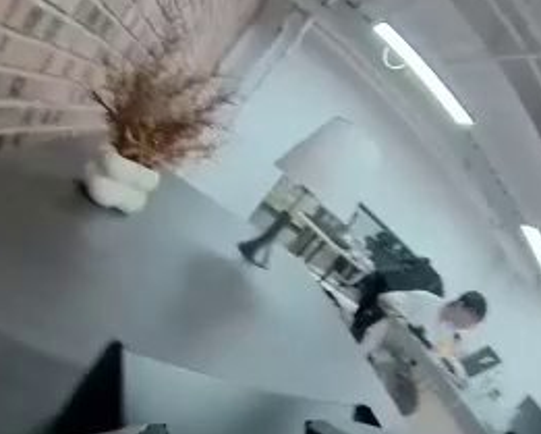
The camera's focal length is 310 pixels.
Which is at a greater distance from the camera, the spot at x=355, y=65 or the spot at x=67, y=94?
The spot at x=355, y=65.
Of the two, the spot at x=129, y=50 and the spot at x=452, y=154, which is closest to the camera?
The spot at x=129, y=50.
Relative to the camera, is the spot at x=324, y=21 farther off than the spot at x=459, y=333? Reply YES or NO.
YES.
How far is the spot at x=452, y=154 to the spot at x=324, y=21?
About 2.12 metres.
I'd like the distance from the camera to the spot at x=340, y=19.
About 3.00 metres.
